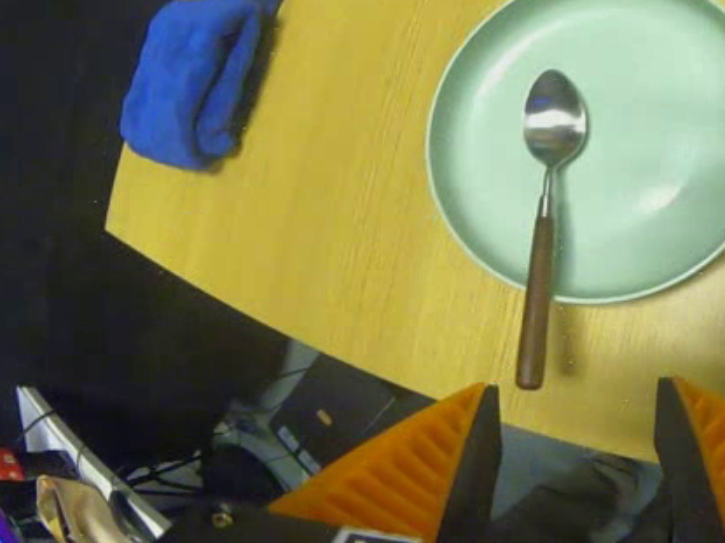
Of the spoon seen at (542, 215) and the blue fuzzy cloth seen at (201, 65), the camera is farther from the blue fuzzy cloth.
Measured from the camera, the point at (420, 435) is 12.9 cm away.
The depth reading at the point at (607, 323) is 29.1 cm.
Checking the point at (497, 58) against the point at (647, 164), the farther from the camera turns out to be the point at (497, 58).
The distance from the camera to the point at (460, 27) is 36.0 cm.
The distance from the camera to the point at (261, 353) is 152.0 cm.
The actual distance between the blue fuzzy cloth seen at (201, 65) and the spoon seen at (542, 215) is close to 33.1 cm.
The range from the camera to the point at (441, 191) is 32.9 cm.
